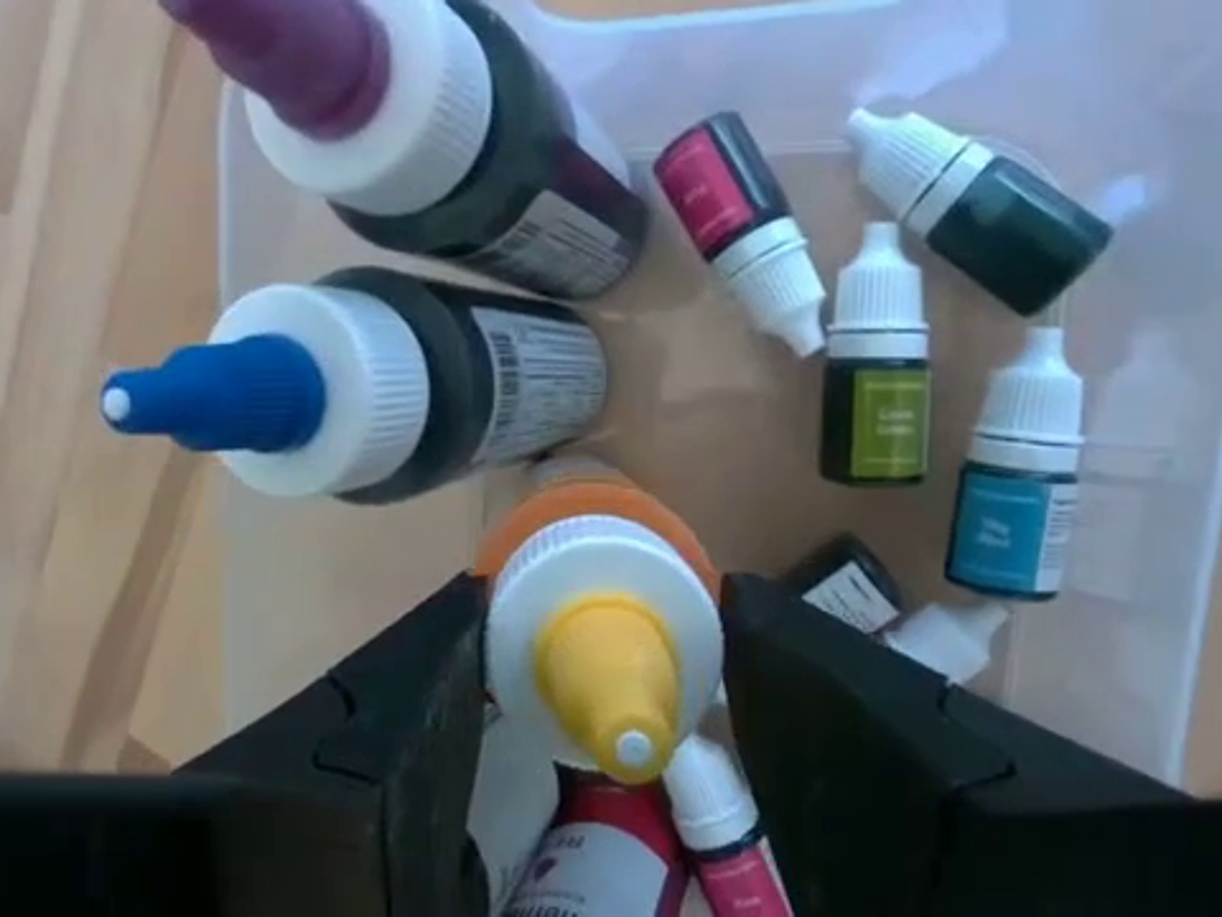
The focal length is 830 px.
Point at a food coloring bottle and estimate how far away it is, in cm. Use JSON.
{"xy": [413, 118], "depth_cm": 9.5}
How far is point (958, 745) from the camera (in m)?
0.062
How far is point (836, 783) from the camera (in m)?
0.073
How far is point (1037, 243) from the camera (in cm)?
14.0
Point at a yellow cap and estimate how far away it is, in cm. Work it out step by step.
Position in the image: (607, 653)
Endpoints: (607, 594), (607, 773)
Size in the image = 773 - 594 = 179 px
Physical size ≈ 1.8 cm
Distance from the camera = focal length * physical size / size in the image = 830 * 1.8 / 179 = 8.3 cm
